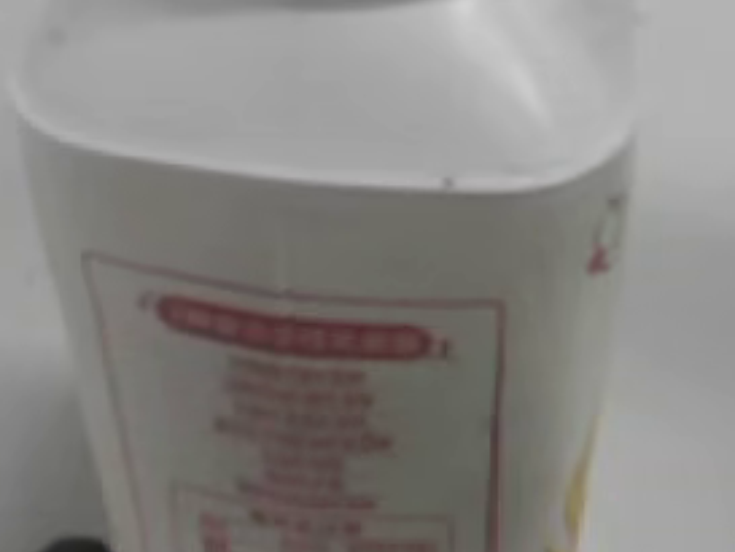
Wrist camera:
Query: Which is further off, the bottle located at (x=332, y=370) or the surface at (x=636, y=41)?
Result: The surface at (x=636, y=41).
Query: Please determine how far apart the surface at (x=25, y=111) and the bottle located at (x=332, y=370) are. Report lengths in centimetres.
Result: Around 3.5 cm.
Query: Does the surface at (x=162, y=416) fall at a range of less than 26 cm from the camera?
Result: Yes.
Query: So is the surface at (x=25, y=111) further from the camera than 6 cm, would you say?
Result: Yes.
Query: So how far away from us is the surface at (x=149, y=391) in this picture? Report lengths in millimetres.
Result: Around 130 mm.
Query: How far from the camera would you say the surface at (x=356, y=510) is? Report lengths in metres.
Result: Around 0.136 m.
